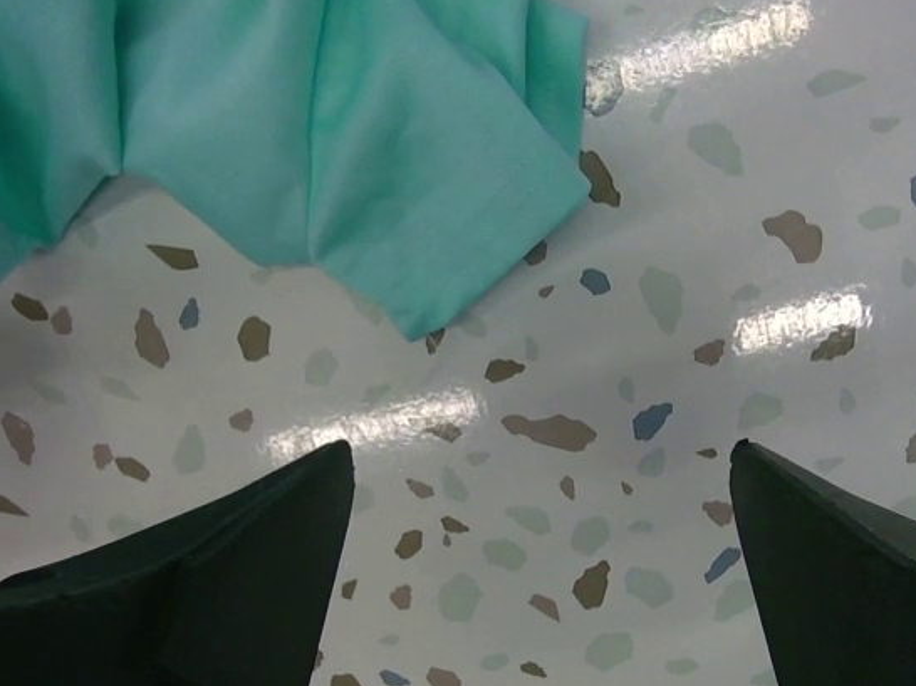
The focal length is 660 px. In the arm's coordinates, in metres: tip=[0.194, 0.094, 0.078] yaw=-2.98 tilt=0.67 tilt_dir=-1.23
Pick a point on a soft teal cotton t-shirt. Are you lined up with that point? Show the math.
Soft teal cotton t-shirt: at (371, 126)
Where the gripper would land if it went straight down: (572, 389)
Gap right in the image: about -0.051 m
Gap up in the image: about 0.077 m
Image right, in the arm's axes = (cos(yaw), sin(yaw)) = (cos(-2.98), sin(-2.98)) = (-0.987, -0.161)
Image up, in the arm's axes = (-sin(yaw), cos(yaw)) = (0.161, -0.987)
Move = gap right * image right + gap up * image up = -0.051 * (-0.987, -0.161) + 0.077 * (0.161, -0.987) = (0.063, -0.068) m
Target = tip + move = (0.194, 0.094) + (0.063, -0.068) = (0.257, 0.026) m
Length of the move = sqrt(0.063^2 + (-0.068)^2) = 0.093 m
Lined up (within 0.02 m)? 0.093 >= 0.02, so no
